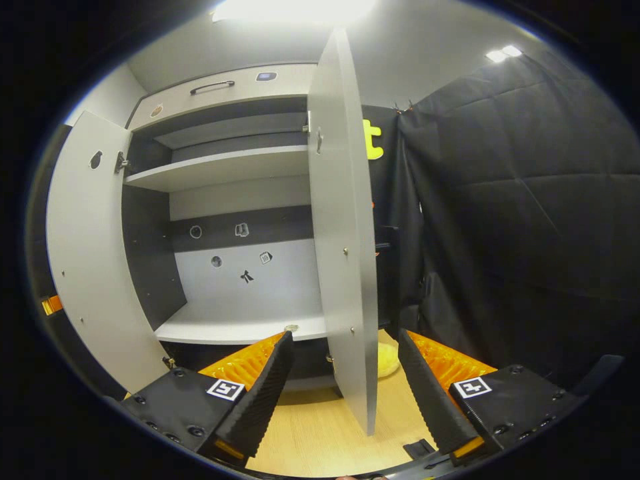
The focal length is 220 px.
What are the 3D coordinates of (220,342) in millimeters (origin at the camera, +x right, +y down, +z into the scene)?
(-230, 253, 390)

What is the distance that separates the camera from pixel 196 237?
601mm

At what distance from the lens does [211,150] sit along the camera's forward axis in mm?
560

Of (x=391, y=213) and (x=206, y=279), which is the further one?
(x=391, y=213)

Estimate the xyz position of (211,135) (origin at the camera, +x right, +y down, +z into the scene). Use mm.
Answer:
(-328, -345, 498)

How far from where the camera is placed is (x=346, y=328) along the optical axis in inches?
8.94

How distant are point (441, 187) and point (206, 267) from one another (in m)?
1.006

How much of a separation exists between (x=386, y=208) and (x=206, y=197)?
0.818 m

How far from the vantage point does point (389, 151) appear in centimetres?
103.3

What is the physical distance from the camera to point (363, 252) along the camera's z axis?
15.6 cm

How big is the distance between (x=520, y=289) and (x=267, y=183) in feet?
3.164

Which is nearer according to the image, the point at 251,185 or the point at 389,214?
the point at 251,185

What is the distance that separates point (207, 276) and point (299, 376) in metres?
0.452

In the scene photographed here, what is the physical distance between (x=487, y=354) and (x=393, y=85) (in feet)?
6.094

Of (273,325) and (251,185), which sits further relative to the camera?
(251,185)

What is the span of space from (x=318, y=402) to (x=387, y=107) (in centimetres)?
166.5

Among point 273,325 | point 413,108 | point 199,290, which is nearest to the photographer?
point 273,325

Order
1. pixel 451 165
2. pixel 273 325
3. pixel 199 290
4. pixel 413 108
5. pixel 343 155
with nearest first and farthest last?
pixel 343 155 < pixel 273 325 < pixel 199 290 < pixel 451 165 < pixel 413 108

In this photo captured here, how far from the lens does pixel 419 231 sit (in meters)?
1.029

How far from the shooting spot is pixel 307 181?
686mm

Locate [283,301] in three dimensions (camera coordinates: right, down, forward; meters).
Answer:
(-0.127, 0.235, 0.693)

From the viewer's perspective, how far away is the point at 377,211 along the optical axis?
101.3cm

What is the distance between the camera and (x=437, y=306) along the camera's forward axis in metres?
0.945
